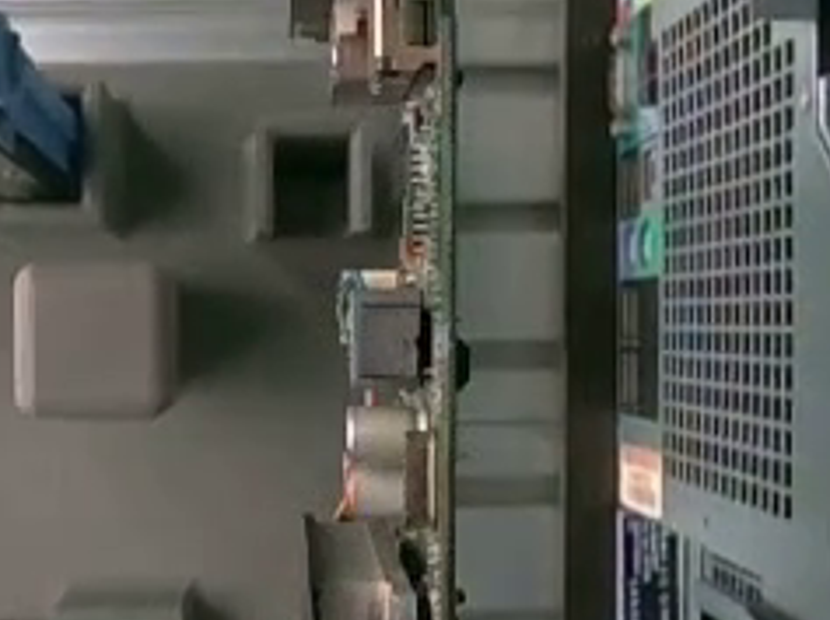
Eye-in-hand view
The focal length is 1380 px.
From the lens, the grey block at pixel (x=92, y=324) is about 0.254m away.
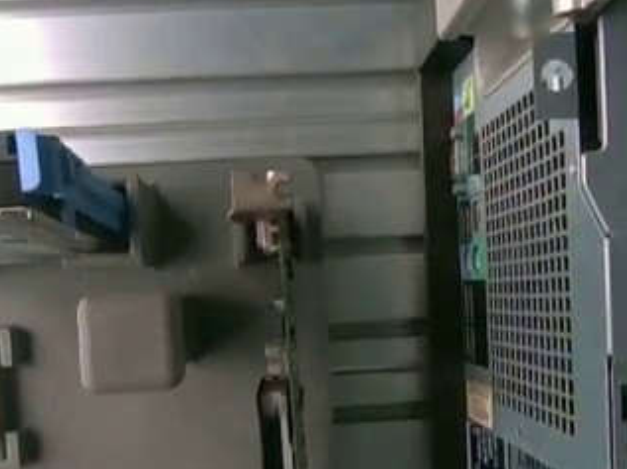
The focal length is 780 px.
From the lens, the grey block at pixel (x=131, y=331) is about 0.225m away.
